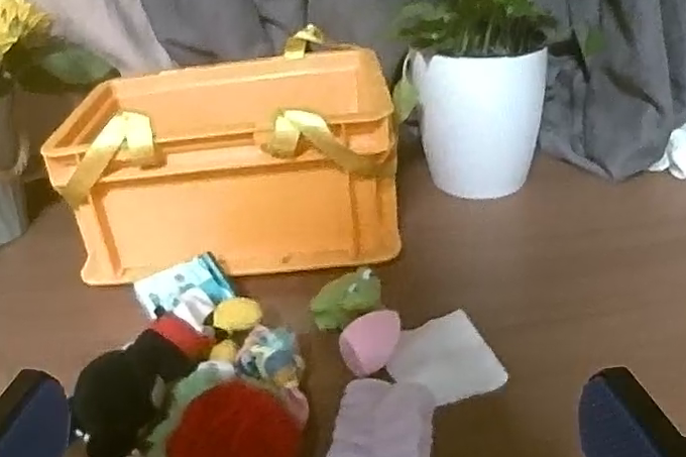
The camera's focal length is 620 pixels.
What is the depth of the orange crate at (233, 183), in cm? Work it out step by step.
Physical size ≈ 28.6 cm
Edge pixels: (50, 183), (397, 150)
Size in pixels = √((397 - 50)² + (183 - 150)²) = 349 px
Distance = focal length × physical size / size in pixels = 620 × 28.6 / 349 = 50.8 cm
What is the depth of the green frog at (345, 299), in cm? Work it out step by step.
Physical size ≈ 6.2 cm
Edge pixels: (312, 319), (381, 280)
Size in pixels = √((381 - 312)² + (319 - 280)²) = 79 px
Distance = focal length × physical size / size in pixels = 620 × 6.2 / 79 = 48.7 cm
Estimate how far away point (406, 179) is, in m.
0.674
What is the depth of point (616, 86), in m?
0.613
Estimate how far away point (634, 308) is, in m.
0.446
